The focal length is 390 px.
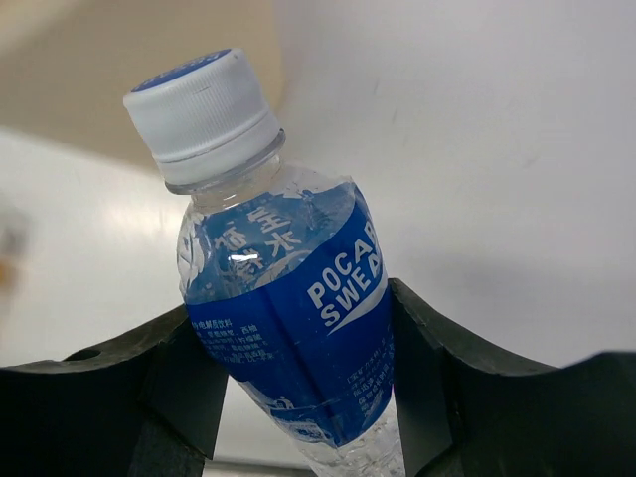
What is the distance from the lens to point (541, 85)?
1.376 ft

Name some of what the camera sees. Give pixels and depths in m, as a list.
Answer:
- blue-labelled bottle [283, 298]: 0.091 m

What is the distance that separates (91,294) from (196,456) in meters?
0.387

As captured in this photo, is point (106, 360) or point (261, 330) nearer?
point (106, 360)

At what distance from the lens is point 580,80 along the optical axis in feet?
1.373

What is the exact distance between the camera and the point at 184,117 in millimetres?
90

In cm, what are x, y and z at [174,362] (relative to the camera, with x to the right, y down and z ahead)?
(-3.4, 2.8, 8.6)

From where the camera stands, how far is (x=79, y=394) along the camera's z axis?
0.054 metres

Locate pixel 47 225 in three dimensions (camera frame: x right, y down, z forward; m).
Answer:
(-0.307, -0.012, 0.424)

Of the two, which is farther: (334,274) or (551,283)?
(551,283)

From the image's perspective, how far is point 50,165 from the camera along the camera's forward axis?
428 mm

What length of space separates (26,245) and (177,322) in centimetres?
43.8

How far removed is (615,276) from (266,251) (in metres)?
0.445

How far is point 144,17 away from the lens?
359 mm

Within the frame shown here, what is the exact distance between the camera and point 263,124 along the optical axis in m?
0.099

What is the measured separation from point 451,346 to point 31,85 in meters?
0.423

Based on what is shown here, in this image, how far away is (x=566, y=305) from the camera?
404 millimetres

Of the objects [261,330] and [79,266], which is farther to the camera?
[79,266]
